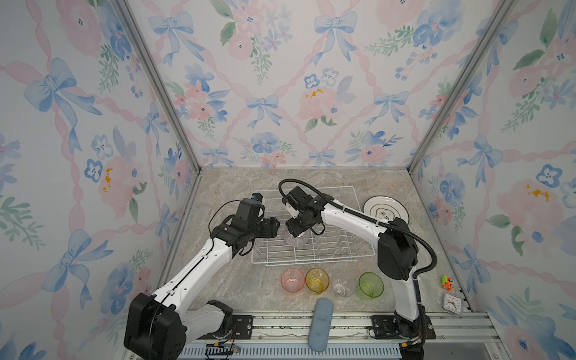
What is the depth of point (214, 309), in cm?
64.2
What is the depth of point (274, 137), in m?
1.12
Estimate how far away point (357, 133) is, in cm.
110.5
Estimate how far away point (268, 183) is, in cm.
116.5
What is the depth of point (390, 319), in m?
0.77
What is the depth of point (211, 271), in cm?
50.5
